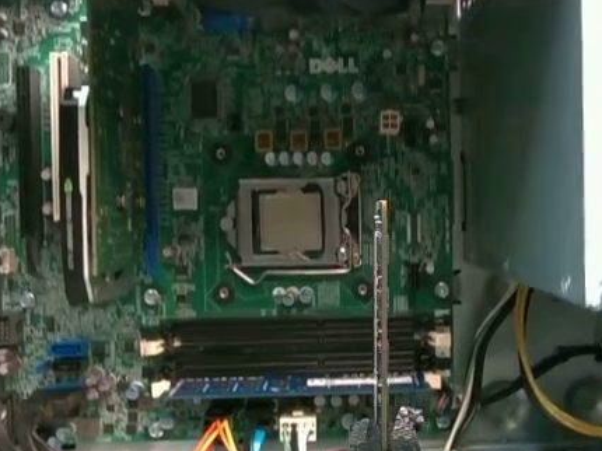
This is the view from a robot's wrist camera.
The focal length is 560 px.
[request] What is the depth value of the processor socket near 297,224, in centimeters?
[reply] 29.7
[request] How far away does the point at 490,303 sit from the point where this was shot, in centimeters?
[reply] 30.8
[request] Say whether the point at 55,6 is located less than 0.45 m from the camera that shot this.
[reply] Yes
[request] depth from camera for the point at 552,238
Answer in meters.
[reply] 0.182
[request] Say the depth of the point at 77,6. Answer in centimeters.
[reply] 30.7
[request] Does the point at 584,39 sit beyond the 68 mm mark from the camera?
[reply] Yes
